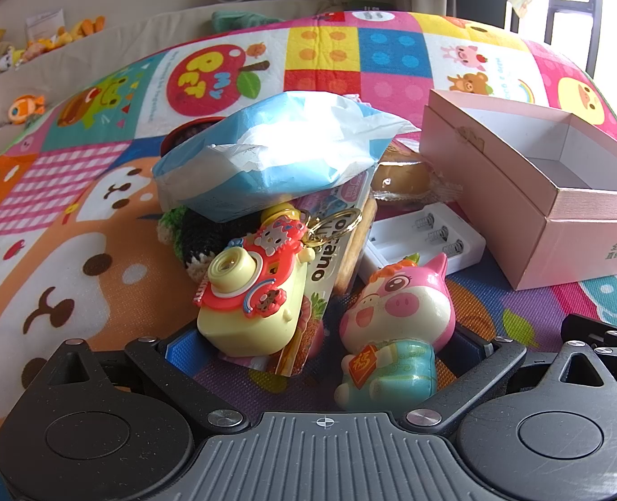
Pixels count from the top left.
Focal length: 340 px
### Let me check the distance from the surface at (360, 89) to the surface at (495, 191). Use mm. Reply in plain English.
That's roughly 270 mm.

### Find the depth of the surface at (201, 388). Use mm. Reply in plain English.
Its depth is about 72 mm.

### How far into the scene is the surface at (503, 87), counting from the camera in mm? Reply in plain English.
The camera is 388 mm from the surface at (503, 87).

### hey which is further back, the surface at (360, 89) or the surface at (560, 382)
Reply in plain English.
The surface at (360, 89) sits farther back.

